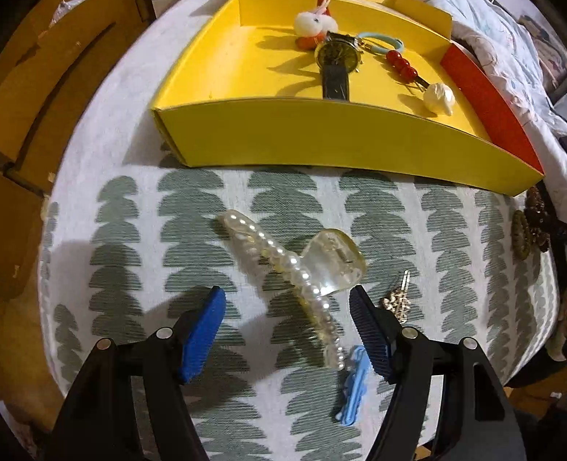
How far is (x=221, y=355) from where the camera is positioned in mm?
116

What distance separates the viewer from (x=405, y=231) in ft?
0.48

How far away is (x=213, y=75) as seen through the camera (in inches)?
5.99

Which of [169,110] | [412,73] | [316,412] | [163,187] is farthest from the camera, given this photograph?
[412,73]

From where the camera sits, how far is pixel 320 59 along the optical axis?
0.464ft

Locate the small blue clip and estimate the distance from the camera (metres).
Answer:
(353, 387), 0.112 metres

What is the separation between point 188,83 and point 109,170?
94 millimetres

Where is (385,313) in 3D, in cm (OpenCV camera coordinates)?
(4.5, 3.6, 8.6)

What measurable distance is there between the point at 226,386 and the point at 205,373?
15 millimetres

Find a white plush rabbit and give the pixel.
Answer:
(314, 23)

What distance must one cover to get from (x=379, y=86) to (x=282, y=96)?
0.14m

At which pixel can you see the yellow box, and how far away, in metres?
[318,137], 0.114 metres

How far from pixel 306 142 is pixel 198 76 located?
0.313ft

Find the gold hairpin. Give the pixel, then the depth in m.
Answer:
(397, 300), 0.135 m

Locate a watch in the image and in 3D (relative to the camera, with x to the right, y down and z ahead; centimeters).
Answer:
[337,60], at (4.3, -13.6, 13.8)

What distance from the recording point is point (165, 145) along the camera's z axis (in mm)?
141

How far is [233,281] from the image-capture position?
0.426 feet

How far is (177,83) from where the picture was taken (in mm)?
98

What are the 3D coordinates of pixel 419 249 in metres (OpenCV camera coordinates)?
(0.100, 0.014, 0.143)

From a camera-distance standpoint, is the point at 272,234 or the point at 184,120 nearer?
the point at 184,120

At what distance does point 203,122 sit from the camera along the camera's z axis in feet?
0.33

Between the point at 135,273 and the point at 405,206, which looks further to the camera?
the point at 405,206
